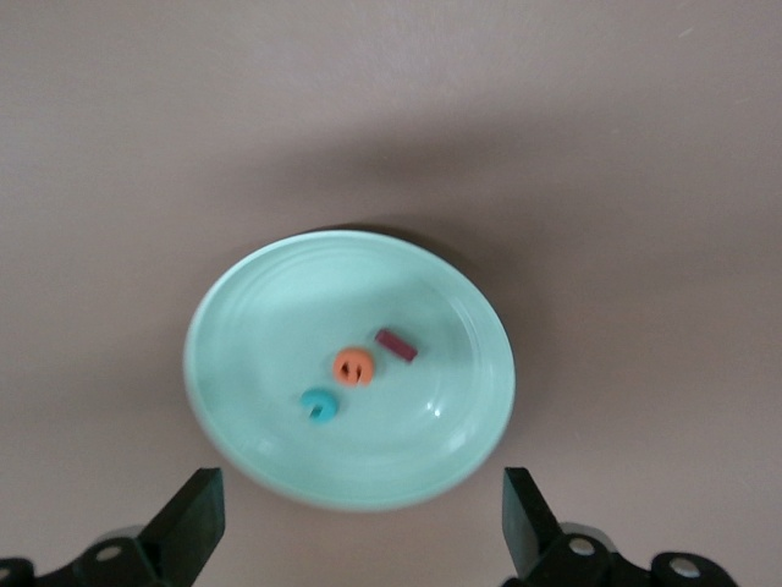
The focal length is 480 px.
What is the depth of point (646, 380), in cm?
30.9
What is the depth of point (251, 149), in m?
0.258
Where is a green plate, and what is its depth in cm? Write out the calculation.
Pixel: (244, 427)
Edge pixels: (186, 335), (513, 405)
Span in pixels = sqrt((513 - 186)**2 + (405 - 335)**2) = 334 px
True span ~ 19.8 cm
Depth = focal length * true span / span in pixels = 480 * 19.8 / 334 = 28.5 cm
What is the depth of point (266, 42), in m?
0.236
